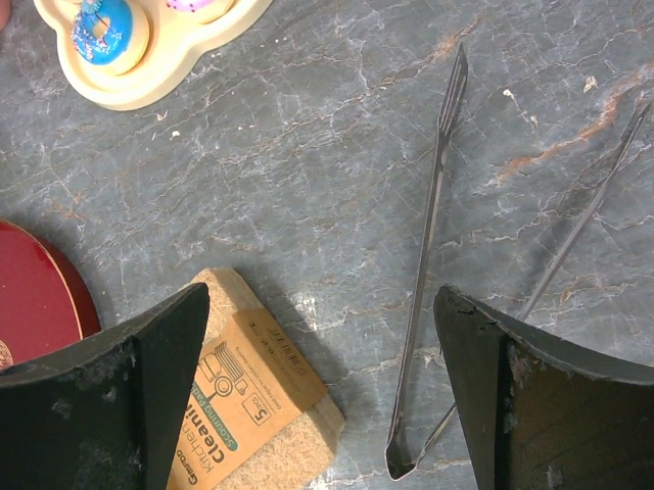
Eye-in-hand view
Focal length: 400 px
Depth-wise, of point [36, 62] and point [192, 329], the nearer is point [192, 329].
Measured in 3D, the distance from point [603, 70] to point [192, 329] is 0.29 metres.
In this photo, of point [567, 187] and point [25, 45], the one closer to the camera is point [567, 187].
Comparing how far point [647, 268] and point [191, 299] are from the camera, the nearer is point [191, 299].
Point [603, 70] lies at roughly 0.25 metres from the camera.
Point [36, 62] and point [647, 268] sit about 0.57 metres from each other.
